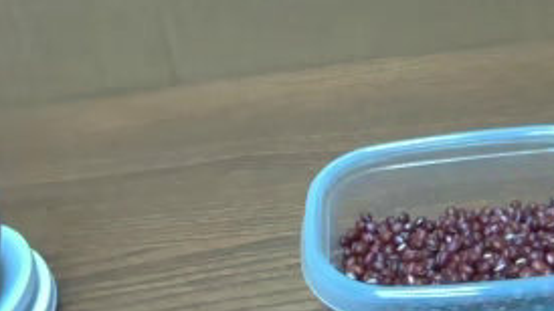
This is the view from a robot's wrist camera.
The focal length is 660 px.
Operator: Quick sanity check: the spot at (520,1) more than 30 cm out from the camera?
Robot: Yes
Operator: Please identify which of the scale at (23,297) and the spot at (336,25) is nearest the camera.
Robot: The scale at (23,297)
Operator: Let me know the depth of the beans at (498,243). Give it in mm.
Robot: 303 mm
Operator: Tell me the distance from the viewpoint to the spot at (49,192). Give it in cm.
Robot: 51.5 cm
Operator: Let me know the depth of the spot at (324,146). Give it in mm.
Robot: 502 mm
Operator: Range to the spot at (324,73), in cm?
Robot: 61.6 cm
